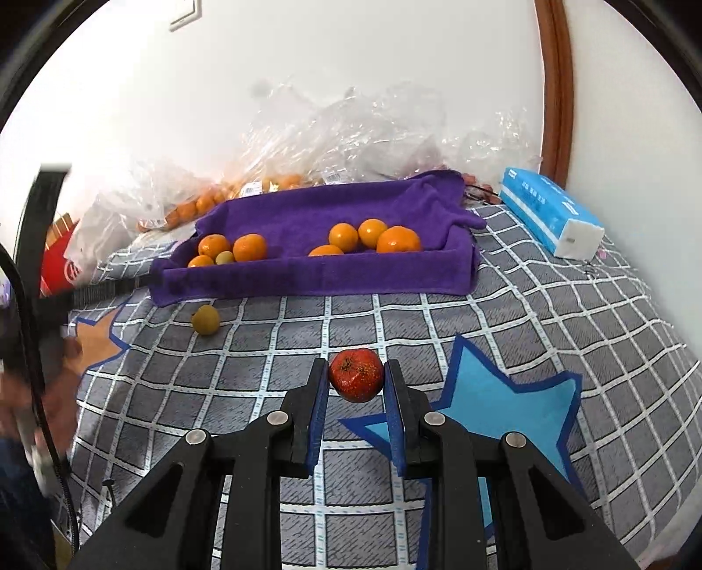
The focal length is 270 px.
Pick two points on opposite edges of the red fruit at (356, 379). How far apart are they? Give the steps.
Physical size: about 2.3 cm
Edge pixels: (353, 349), (360, 403)
Size in the image = sqrt((360 - 353)^2 + (403 - 349)^2) = 54 px
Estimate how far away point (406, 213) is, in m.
0.34
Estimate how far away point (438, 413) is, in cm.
7.6
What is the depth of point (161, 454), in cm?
12.7
